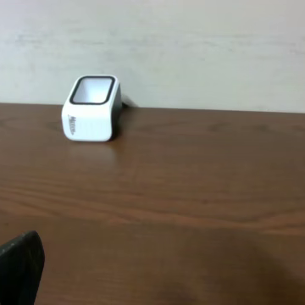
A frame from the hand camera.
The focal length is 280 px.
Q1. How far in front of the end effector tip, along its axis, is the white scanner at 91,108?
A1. 37.7 cm.

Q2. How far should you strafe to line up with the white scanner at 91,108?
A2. 14.5 cm left.

